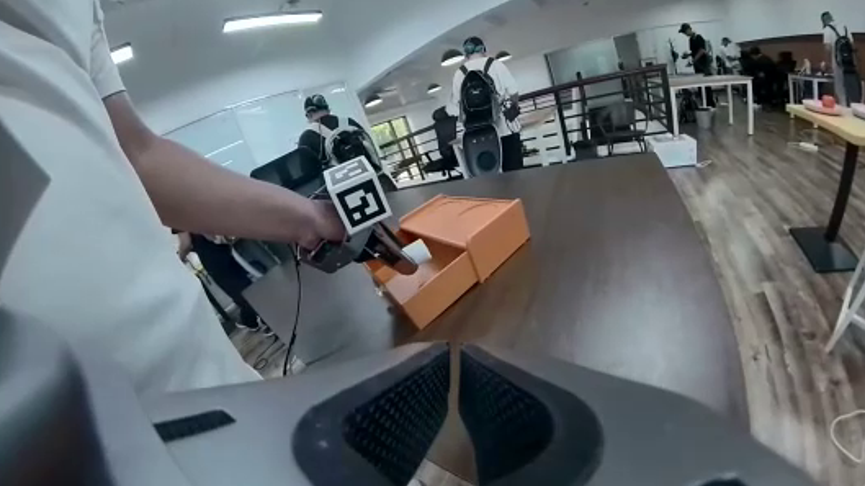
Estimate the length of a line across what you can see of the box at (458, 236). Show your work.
Actual span ≈ 29.2 cm
Edge pixels: (386, 293), (506, 200)
Span in pixels = sqrt((506 - 386)^2 + (293 - 200)^2) = 152 px
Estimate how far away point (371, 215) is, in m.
0.32
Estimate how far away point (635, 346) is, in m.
0.21
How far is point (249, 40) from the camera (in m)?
2.65
